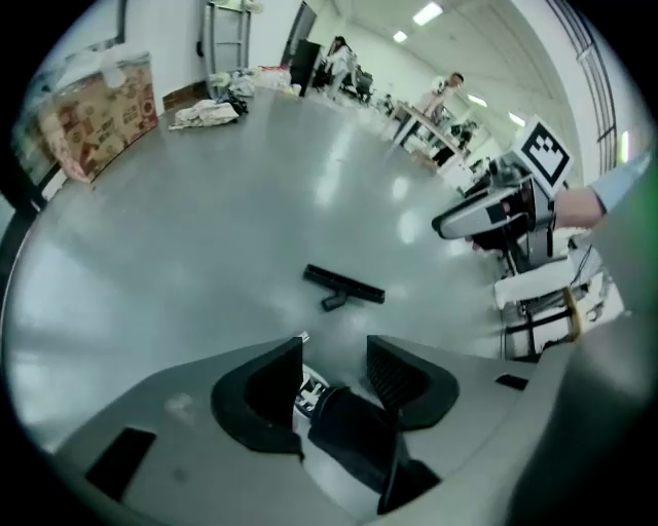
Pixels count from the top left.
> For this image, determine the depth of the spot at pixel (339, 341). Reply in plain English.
Approximately 42.6 cm.
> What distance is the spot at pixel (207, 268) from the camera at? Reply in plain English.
That's 36.4 cm.
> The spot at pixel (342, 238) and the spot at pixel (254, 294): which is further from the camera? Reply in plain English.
The spot at pixel (342, 238) is the more distant one.
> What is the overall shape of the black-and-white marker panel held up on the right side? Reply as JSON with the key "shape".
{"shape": "square"}
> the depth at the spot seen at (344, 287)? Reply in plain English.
The camera is 46.6 cm from the spot seen at (344, 287).
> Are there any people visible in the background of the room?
Yes, there are.
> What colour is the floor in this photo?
The floor is grey.
